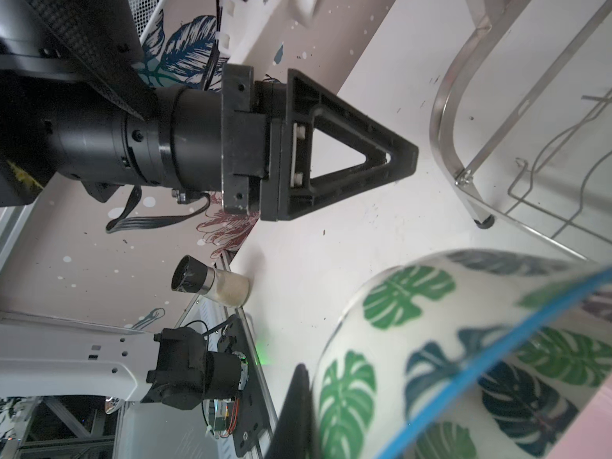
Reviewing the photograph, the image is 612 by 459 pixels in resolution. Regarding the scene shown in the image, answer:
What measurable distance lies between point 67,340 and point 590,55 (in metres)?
0.618

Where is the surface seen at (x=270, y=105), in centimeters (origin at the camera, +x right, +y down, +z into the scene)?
(-1.8, -6.1, 13.8)

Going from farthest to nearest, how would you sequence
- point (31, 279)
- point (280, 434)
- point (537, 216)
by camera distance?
point (31, 279)
point (537, 216)
point (280, 434)

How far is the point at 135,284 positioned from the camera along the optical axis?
0.644m

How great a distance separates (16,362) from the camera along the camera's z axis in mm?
280

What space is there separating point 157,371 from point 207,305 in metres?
0.293

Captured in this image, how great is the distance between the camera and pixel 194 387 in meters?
0.360

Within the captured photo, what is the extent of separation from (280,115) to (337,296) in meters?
0.273

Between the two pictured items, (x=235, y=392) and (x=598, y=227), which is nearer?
(x=598, y=227)

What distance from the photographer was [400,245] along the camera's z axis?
31.9 cm

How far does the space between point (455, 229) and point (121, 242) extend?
64.2cm

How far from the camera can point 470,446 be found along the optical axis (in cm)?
11.1

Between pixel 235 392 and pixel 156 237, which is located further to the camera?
pixel 156 237

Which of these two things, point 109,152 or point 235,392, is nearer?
point 109,152

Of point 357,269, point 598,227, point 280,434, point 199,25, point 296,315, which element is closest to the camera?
point 280,434

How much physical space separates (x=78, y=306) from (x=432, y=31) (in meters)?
0.876

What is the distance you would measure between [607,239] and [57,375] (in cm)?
52.2

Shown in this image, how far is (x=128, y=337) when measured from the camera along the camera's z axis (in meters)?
0.350

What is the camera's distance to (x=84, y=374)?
0.997 feet

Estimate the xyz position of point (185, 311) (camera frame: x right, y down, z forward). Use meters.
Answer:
(-0.324, 0.206, 0.726)

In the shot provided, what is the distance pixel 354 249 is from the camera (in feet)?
1.219

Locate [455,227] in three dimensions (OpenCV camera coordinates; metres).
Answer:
(0.162, -0.002, 0.277)

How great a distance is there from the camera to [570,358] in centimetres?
9.5
